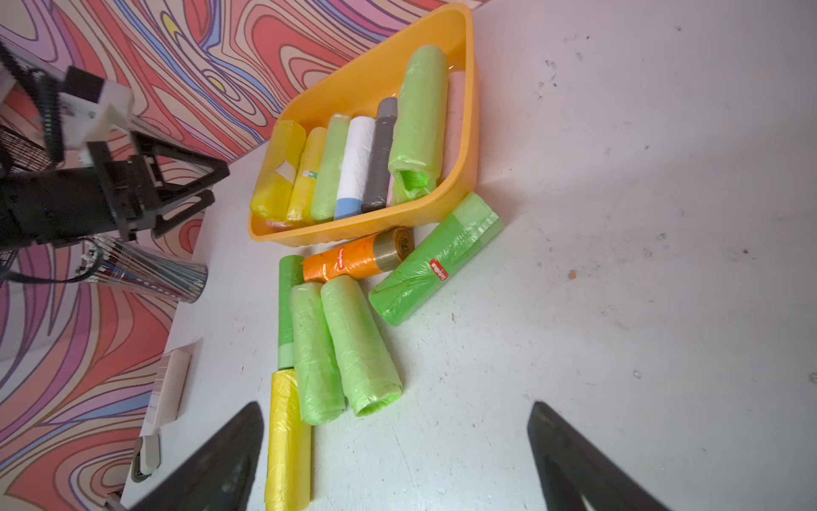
The position of the bright green roll at pixel <469, 228>, relative to the labelled green roll at pixel <321, 398> in the camera's left/right, up/down and forward/back directions, is 15 cm right, 16 cm up and 3 cm back.
The move from the bright green roll at pixel <469, 228> to the yellow roll at pixel <285, 462> in camera left/right, up/down and forward/back is 19 cm left, 23 cm down and 4 cm forward.
